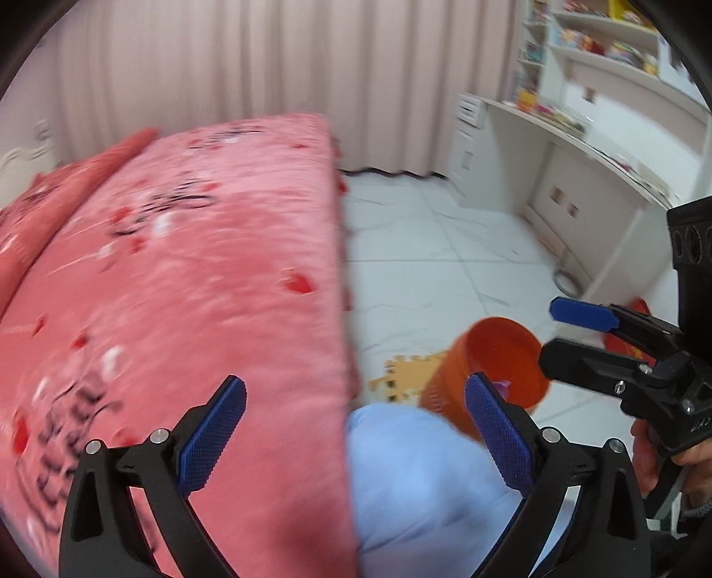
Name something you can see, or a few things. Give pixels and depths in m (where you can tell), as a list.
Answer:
- orange bin [498, 355]: 0.601 m
- white tiled floor [436, 248]: 1.252 m
- bed [187, 276]: 0.334 m
- white counter [574, 147]
- yellow puzzle mat [410, 369]: 0.774 m

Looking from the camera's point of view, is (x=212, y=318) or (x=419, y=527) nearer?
(x=419, y=527)

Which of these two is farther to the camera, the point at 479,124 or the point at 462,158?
the point at 462,158

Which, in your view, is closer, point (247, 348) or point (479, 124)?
point (247, 348)

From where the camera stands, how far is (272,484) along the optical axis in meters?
0.19

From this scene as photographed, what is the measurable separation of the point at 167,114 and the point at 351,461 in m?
2.07

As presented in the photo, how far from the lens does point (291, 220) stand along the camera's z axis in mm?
436

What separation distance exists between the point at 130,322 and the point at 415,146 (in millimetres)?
1871

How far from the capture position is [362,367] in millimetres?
835

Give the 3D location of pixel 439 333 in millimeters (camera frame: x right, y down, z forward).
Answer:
(305, 98, 933)

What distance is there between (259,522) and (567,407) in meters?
1.04

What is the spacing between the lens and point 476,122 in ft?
3.72

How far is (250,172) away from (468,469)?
0.70 meters

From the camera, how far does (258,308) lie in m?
0.31

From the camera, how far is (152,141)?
1.00 m

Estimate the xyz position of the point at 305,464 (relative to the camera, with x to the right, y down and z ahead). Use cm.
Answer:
(-4.2, 14.2, 21.3)

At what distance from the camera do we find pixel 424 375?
0.76 meters

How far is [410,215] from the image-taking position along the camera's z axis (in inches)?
56.74
